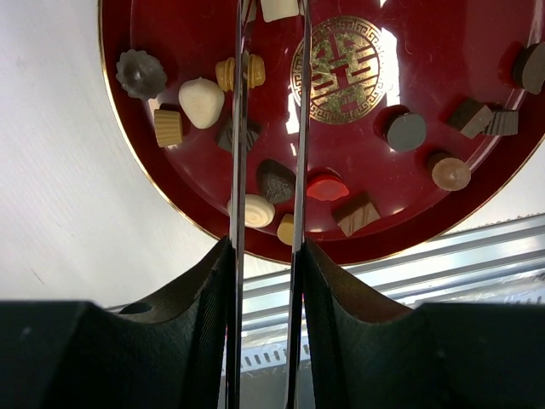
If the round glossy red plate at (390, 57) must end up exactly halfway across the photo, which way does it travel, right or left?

left

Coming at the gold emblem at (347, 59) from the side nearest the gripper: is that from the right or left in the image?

left

